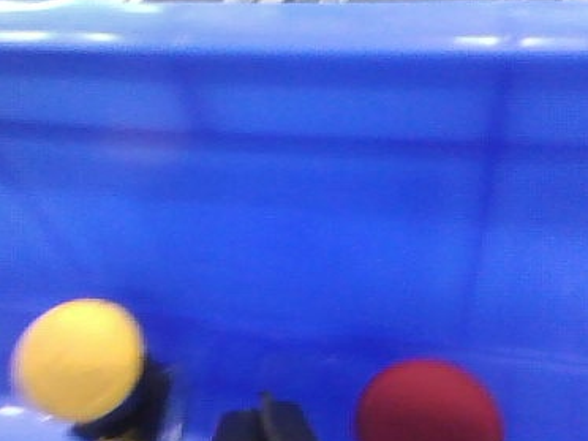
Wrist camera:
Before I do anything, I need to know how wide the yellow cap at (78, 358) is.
4 centimeters

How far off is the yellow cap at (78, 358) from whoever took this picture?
23 centimeters

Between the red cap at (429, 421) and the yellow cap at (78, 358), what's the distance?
10 centimeters

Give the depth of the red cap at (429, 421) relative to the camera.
21 centimeters

